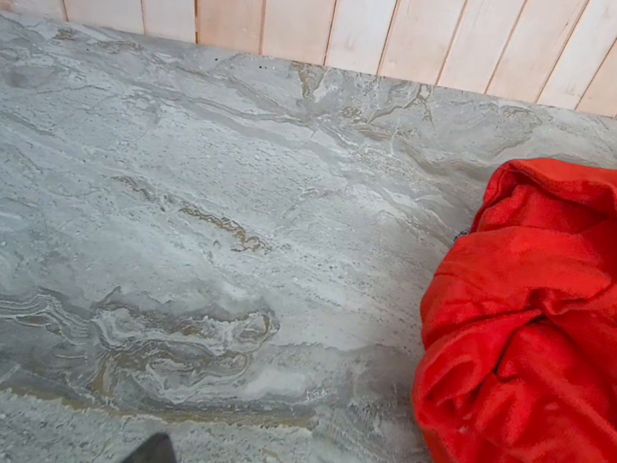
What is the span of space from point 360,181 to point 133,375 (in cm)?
21.3

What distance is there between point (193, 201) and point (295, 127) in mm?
118

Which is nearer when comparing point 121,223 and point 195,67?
point 121,223

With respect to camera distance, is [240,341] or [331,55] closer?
[240,341]

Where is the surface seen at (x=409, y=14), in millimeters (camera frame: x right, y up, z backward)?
(112, 226, -472)

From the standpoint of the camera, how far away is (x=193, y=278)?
31.9 cm

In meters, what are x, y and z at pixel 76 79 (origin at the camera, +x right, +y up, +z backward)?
(-0.189, 0.121, -0.416)

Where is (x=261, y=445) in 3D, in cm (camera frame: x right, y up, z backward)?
(-2.3, -10.9, -26.5)

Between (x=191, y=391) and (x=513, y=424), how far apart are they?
17.7 cm

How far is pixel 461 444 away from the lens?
230 mm

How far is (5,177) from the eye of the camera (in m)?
0.349

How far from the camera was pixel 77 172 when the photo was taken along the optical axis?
0.359 m

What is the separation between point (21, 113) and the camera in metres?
0.385

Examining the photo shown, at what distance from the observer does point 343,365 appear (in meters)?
0.296

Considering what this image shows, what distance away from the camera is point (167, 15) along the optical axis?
48.3cm

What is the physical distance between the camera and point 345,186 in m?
0.387

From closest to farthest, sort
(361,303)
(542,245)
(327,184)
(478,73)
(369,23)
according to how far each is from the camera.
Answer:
(542,245) → (361,303) → (327,184) → (369,23) → (478,73)

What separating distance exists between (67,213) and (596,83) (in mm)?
598

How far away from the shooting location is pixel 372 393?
0.940 feet

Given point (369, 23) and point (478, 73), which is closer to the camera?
point (369, 23)

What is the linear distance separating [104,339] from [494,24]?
1.543 ft

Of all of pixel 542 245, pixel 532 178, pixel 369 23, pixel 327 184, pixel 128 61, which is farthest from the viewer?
pixel 369 23

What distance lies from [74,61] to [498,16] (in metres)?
0.427
